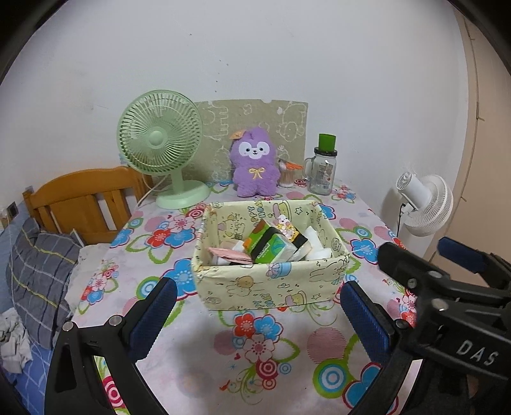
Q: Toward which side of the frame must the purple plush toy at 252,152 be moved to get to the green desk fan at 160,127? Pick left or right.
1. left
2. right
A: 1
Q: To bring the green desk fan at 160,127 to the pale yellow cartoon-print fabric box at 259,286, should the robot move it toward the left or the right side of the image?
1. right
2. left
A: 1
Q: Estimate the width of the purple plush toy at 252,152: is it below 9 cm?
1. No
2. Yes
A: 1
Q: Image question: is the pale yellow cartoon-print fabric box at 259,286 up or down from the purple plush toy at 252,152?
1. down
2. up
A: 1
